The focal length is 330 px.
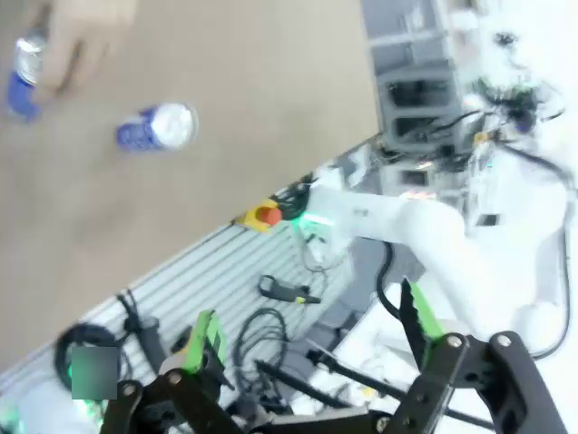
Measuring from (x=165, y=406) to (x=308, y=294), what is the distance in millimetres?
861

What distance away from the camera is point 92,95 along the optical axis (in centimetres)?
35.1

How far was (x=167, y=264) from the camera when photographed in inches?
24.45

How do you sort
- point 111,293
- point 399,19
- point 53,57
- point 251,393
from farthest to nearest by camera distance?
point 399,19 → point 251,393 → point 111,293 → point 53,57

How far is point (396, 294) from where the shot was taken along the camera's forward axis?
3.809 ft

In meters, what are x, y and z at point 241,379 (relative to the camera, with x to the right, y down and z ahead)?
(-0.127, 0.427, 0.788)

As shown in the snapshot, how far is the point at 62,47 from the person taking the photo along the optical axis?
304 mm

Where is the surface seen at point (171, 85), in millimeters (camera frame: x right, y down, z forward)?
(-171, -193, 435)

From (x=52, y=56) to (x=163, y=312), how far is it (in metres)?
0.514

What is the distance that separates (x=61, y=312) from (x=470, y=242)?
725 mm

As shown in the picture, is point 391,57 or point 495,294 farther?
point 391,57

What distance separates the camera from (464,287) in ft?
1.863

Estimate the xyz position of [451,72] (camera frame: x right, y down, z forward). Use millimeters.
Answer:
(1123, -1022, 1945)

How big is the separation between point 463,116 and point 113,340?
2456 millimetres

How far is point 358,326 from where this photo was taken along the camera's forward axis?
3.455 ft

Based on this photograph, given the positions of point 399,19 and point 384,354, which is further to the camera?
point 399,19

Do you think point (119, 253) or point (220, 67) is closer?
point (119, 253)

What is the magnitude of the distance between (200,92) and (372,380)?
793 millimetres

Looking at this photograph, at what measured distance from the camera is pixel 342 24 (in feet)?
2.295

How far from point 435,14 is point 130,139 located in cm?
493.4

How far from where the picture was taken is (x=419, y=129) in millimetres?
2753

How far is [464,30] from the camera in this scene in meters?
1.879

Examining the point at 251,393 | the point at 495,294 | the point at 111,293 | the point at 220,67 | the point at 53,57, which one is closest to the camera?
the point at 53,57
